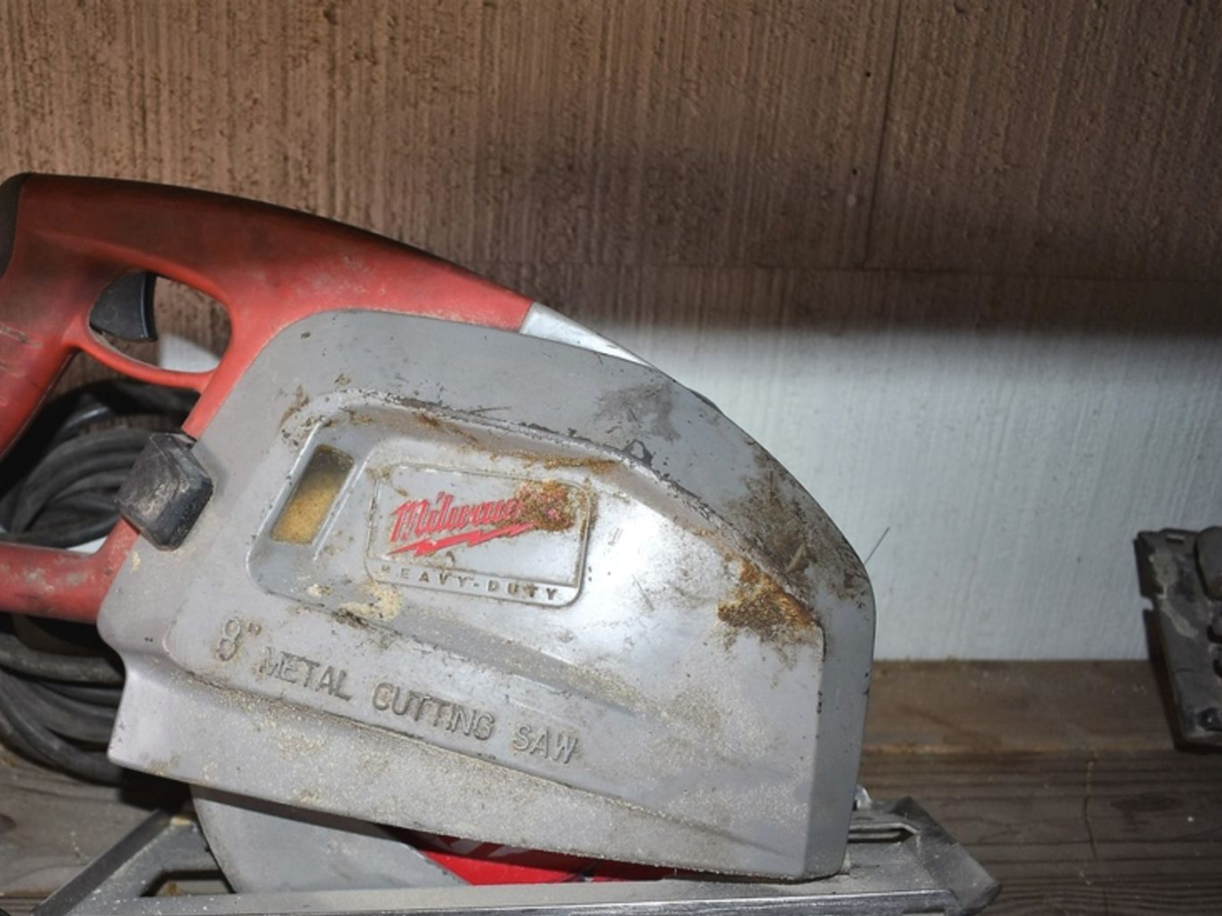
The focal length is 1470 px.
### How much does the aluminum saw housing measure along its longest side, in cm?
Around 21.5 cm.

### Range to the saw base plate, in cm?
Around 43.2 cm.

### Quick one: depth of the milwaukee metal cutting saw, in cm?
Around 42.9 cm.

